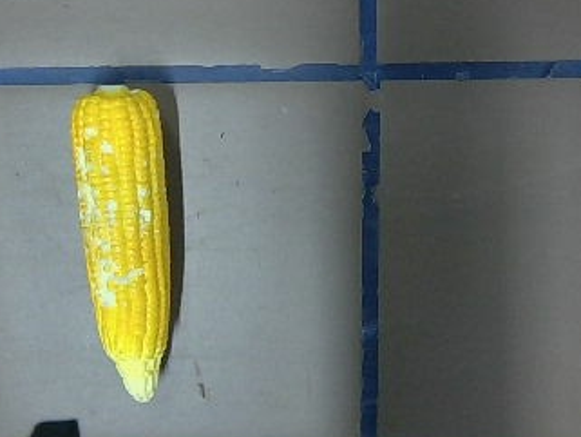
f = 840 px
How long is the corn @ [118, 145]? A rough figure will do.

180 millimetres

Tell me if the corn @ [118, 145] would slide into a 34 millimetres opening without touching the sides. Write 1 for yes and 0 for no.

0

What's the z-distance of the corn @ [118, 145] from the camera? A rough figure will do.

438 millimetres

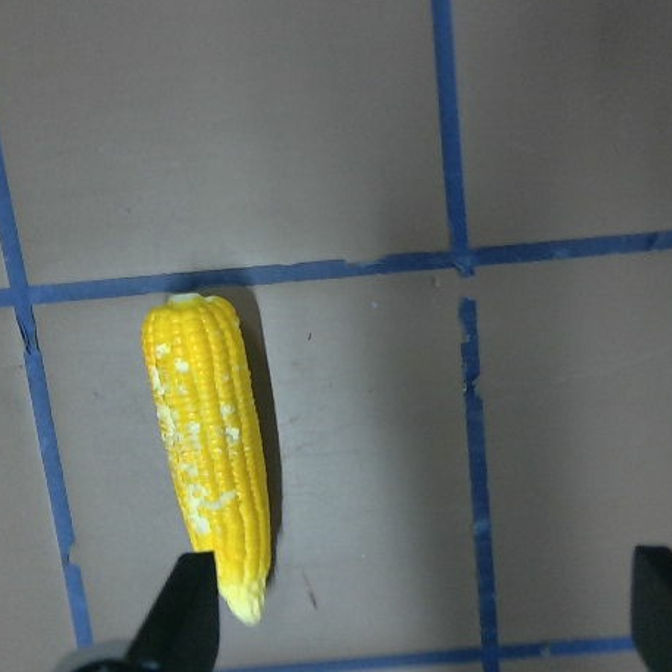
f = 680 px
What's the z-distance of the corn @ [191, 335] from the camera? A rough figure will do.

321 millimetres

